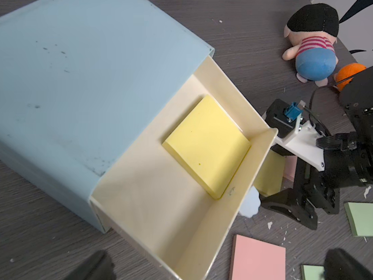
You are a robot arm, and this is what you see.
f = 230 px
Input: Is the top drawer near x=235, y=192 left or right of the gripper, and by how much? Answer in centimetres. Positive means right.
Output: 2.0
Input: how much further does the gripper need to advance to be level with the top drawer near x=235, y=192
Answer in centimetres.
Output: 10.6
